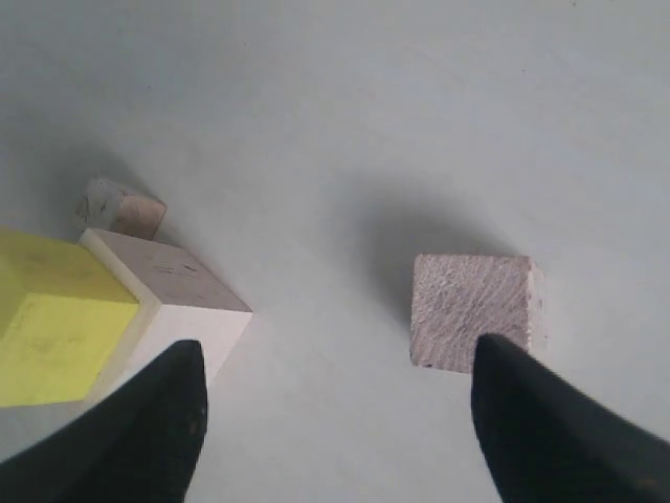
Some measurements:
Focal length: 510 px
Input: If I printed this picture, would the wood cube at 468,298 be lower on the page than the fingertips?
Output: No.
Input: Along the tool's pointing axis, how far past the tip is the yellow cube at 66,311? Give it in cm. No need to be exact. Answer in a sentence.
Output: For the fingertips to be even with the yellow cube at 66,311, the arm must advance 11 cm.
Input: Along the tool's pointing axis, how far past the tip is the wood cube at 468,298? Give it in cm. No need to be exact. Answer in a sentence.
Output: For the fingertips to be even with the wood cube at 468,298, the arm must advance 9 cm.
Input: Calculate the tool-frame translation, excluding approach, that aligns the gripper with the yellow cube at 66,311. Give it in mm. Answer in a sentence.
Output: The in-plane displacement from the gripper axis to the yellow cube at 66,311 amounts to 120 mm to the left and 42 mm down.
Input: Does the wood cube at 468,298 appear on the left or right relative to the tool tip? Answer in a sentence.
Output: For alignment with the wood cube at 468,298, the direction of travel is right.
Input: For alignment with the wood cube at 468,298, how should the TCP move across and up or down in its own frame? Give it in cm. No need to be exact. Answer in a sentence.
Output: Aligning the claw with the wood cube at 468,298 in the tool frame takes 6 cm to the right and 3 cm down.
